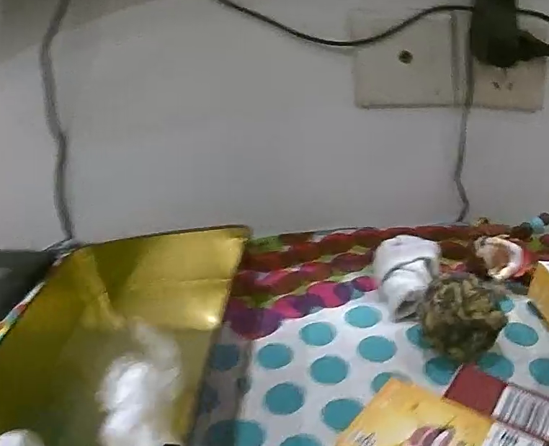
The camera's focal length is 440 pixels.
From the camera's point of view, how much farther is the spot at (164,8) than the spot at (452,334)? (Unit: cm)
=> 12.2
How far back from the spot at (494,70) is the spot at (488,222) along the optical axis? (Unit: cm)
=> 6.5
Pick the nearer of the spot at (338,293) and the spot at (414,201).
=> spot at (338,293)
Tell me the distance from the viewpoint to the spot at (324,311). (Unit: cm)
=> 30.7
